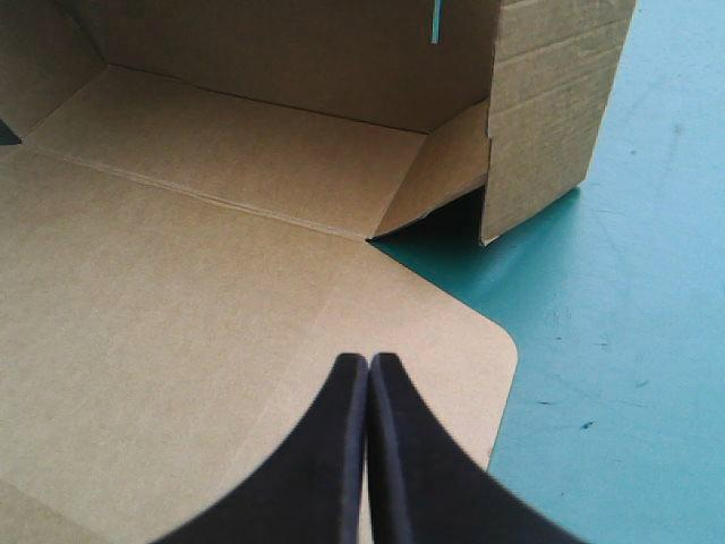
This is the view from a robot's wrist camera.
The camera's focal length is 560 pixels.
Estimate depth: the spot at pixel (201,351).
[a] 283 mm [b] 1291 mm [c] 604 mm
a
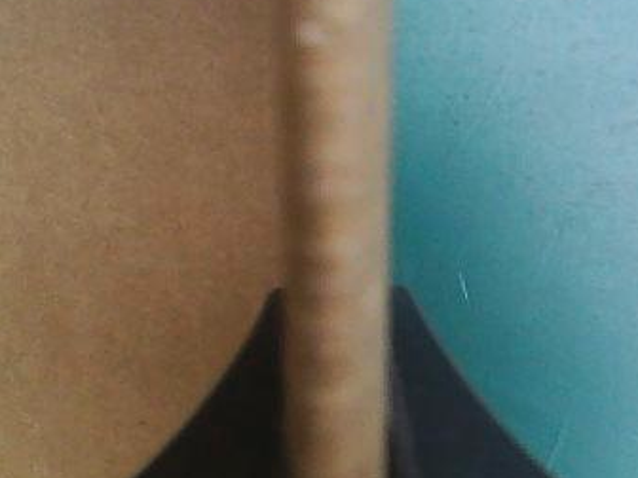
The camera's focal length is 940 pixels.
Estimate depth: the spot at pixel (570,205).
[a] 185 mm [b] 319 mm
b
